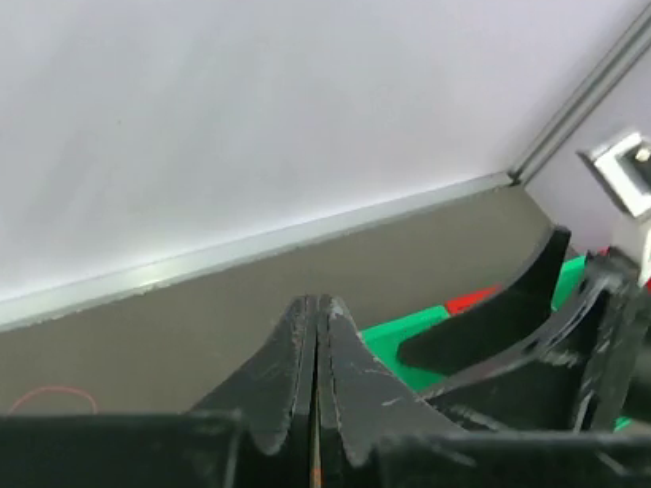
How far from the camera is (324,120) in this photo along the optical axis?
1.936 ft

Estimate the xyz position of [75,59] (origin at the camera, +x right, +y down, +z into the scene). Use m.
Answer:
(-0.159, -0.117, 0.387)

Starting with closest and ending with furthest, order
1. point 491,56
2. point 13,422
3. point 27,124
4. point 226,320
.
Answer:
point 13,422 < point 27,124 < point 226,320 < point 491,56

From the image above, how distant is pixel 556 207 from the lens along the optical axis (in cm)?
94.5

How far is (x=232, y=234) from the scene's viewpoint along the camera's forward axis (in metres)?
0.67

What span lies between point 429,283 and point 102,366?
380 millimetres

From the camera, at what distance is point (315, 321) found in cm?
12.3

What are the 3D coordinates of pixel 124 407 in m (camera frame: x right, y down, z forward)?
(-0.170, 0.138, 0.523)

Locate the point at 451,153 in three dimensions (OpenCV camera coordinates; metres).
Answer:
(0.163, -0.118, 0.805)

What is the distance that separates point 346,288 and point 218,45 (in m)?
0.33

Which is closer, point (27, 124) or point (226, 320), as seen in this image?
point (27, 124)

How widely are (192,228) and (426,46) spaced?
286mm

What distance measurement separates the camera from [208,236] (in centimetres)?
65.0

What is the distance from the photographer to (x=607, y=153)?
275mm

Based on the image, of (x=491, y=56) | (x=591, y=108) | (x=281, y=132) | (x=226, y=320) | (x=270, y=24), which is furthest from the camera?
(x=591, y=108)

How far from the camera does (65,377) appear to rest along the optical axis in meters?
0.52

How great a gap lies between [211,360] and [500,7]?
0.43 metres

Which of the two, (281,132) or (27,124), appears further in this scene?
(281,132)

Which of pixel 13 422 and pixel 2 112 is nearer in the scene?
pixel 13 422

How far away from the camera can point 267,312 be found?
63.2 cm

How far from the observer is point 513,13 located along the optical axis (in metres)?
0.61

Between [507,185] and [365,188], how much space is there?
296 millimetres

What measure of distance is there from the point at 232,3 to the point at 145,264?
0.29m
